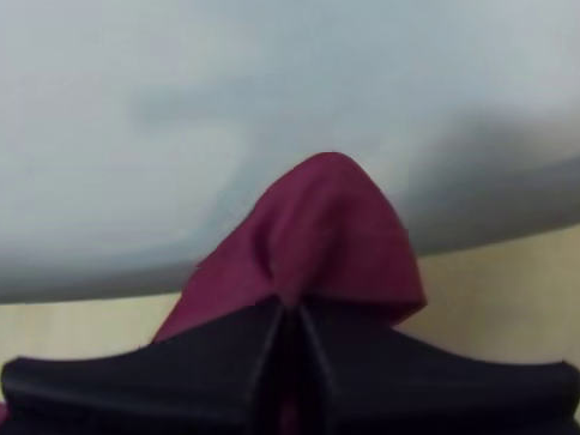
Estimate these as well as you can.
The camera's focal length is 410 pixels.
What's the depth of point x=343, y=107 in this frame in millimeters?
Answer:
183 millimeters
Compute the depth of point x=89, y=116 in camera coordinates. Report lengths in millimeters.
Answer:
171 millimeters
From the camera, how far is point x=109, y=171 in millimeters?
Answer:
204 millimeters
